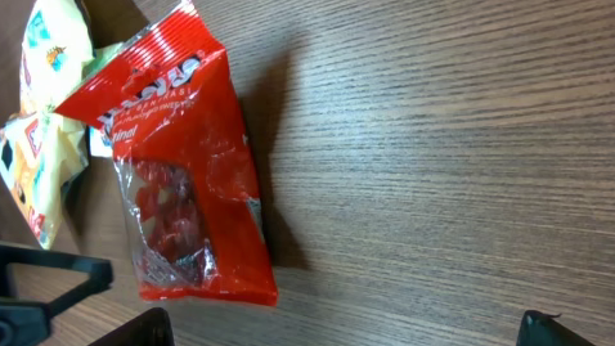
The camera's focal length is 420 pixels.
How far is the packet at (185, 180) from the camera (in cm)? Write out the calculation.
Actual size ≈ 13.8 cm
Opposite edges: (125, 47), (240, 300)
Size in the image = √((240 − 125)² + (300 − 47)²) = 278 px
Distance = focal length × actual size ÷ size in the image = 420 × 13.8 ÷ 278 = 20.8 cm
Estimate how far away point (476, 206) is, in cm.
16.5
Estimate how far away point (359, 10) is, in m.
0.190
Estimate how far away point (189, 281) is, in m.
0.212
